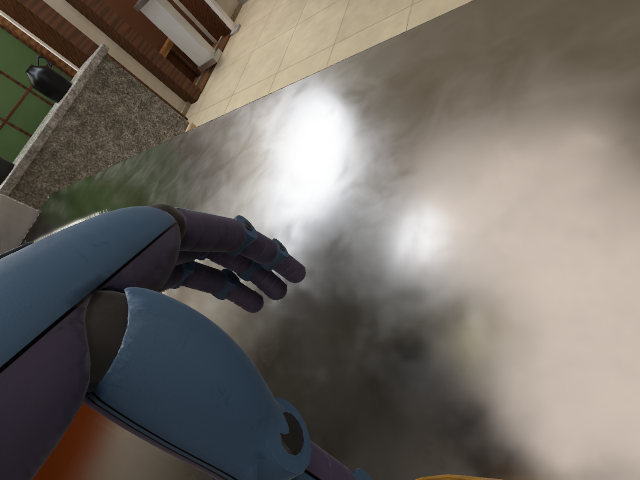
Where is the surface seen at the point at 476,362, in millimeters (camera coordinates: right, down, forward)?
(103, 81, 234)

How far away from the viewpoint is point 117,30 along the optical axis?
3280 mm

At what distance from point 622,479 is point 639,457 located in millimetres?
14

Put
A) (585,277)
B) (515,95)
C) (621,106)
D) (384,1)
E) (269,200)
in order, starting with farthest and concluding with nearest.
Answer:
(384,1) > (269,200) > (515,95) > (621,106) > (585,277)

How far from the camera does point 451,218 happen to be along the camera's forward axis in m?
0.294

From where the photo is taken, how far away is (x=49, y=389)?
0.061m

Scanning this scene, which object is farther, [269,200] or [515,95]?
[269,200]

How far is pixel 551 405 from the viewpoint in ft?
0.658

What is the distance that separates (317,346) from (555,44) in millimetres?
340

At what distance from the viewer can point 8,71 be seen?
116.05 inches

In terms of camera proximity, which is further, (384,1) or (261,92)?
(261,92)

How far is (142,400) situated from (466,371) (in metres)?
0.215

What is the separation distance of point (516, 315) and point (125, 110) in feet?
11.703

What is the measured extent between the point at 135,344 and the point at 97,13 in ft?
13.704

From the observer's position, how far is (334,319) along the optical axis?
0.318 meters

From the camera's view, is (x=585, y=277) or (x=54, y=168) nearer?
(x=585, y=277)

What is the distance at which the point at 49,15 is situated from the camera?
2.878 m

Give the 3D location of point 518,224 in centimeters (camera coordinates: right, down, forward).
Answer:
(14.5, -1.1, 25.9)

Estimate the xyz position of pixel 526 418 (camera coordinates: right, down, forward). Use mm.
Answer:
(119, 103, 205)

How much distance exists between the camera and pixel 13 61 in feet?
9.764

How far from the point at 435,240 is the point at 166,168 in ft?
2.162

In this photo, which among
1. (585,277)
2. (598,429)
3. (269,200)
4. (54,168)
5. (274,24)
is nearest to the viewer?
(598,429)

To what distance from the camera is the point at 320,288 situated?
345 millimetres
